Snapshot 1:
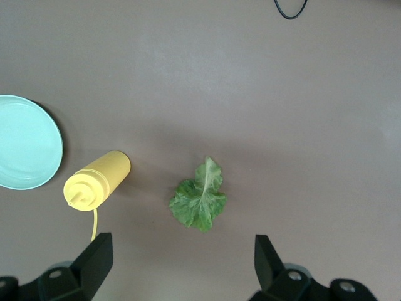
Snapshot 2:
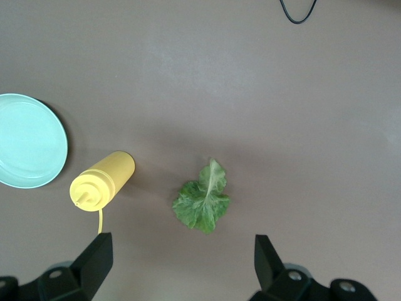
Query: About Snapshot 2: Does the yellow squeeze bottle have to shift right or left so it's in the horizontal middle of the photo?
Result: right
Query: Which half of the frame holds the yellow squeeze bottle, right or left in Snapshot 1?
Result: left
